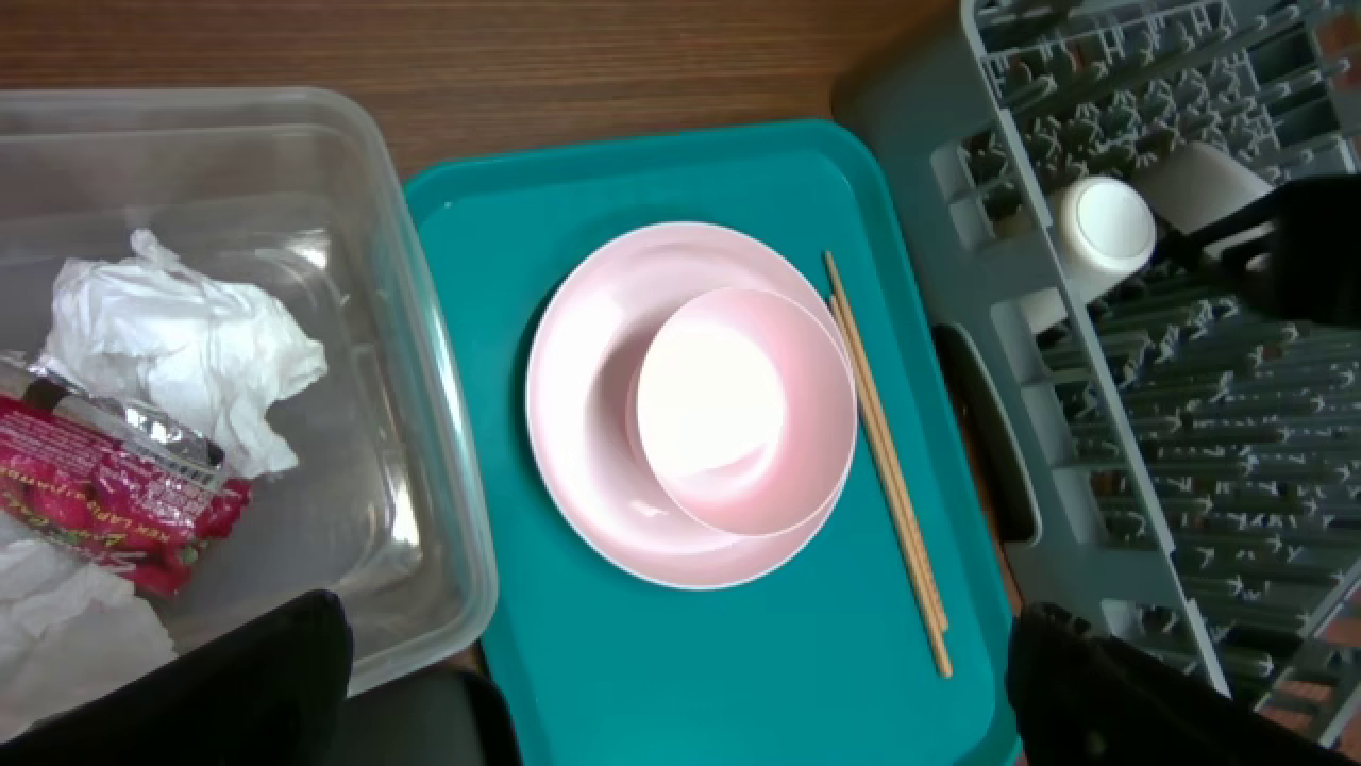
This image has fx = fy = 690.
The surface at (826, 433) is 3.0 cm above the table.
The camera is 33.4 cm above the table.
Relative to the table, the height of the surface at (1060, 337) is 7.4 cm.
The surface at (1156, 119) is 4.4 cm above the table.
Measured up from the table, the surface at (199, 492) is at 5.2 cm.
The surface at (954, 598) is 0.0 cm above the table.
